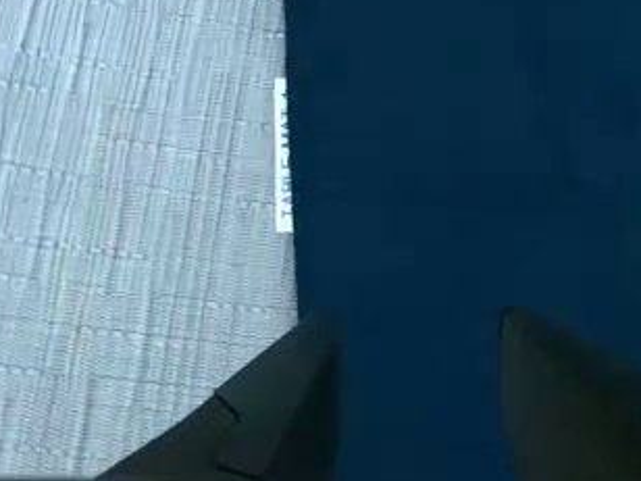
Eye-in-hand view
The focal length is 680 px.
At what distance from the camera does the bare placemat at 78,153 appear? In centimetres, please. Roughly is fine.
approx. 20 centimetres
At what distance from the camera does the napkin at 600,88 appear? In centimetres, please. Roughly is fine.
approx. 22 centimetres
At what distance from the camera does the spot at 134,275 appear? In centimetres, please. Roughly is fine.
approx. 20 centimetres
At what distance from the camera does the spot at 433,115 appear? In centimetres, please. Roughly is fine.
approx. 21 centimetres
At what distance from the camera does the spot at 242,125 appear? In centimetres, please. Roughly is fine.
approx. 21 centimetres
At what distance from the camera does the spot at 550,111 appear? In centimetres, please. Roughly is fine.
approx. 22 centimetres
